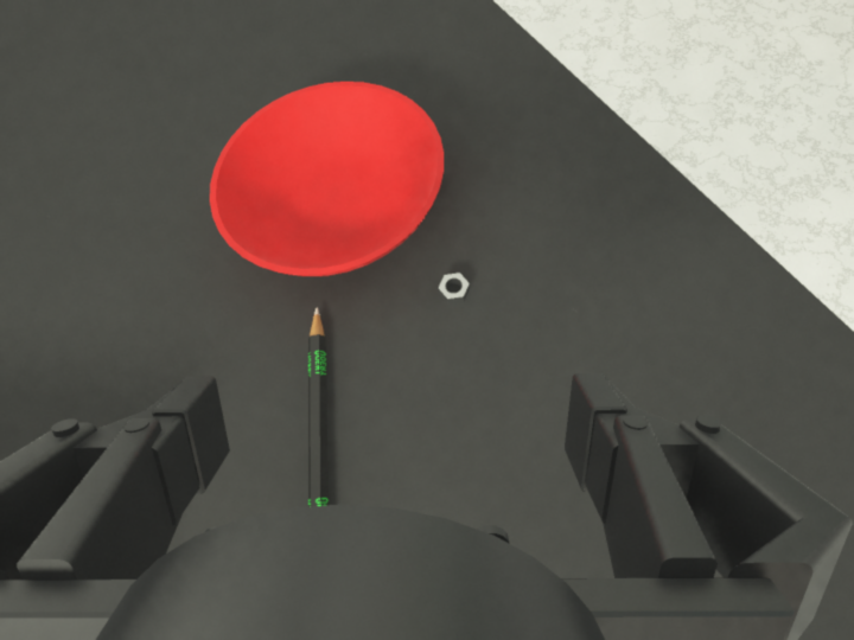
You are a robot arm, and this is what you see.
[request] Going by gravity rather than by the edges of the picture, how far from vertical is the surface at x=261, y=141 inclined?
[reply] approximately 33 deg
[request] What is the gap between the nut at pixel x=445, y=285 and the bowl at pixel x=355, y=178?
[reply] approximately 1.0 inches
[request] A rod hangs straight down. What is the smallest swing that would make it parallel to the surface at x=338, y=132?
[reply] approximately 49 deg
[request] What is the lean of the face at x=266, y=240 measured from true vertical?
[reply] approximately 47 deg
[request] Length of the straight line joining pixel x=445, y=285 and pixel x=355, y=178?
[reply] approximately 3.4 inches
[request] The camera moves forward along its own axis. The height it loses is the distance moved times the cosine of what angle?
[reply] approximately 24 deg
